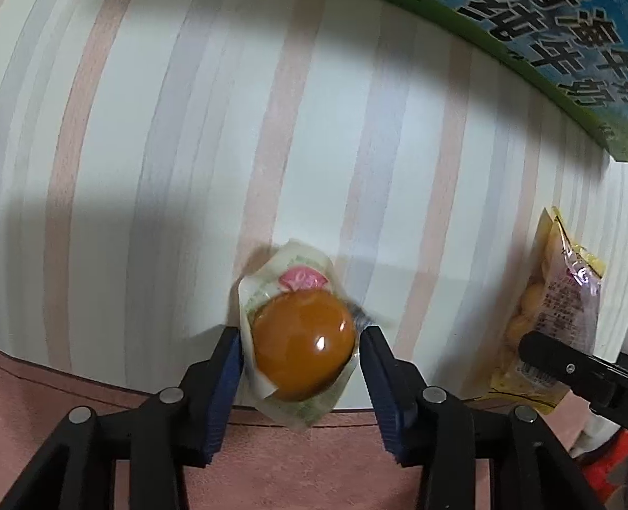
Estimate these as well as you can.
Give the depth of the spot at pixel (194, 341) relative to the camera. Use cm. 14.4
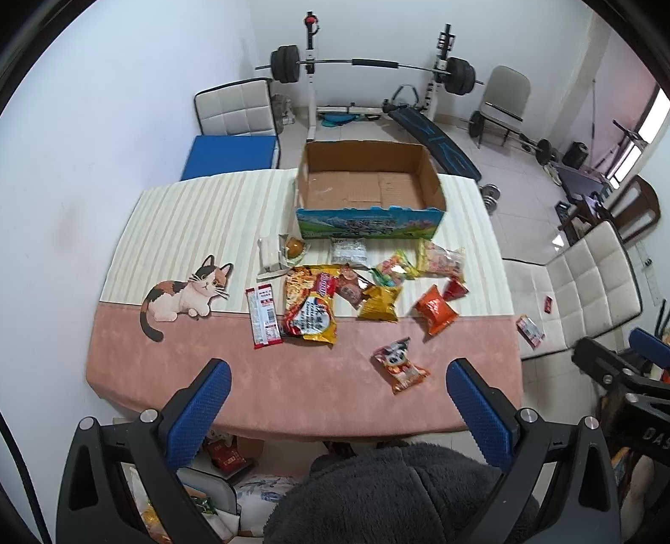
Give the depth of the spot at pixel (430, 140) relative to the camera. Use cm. 163.7
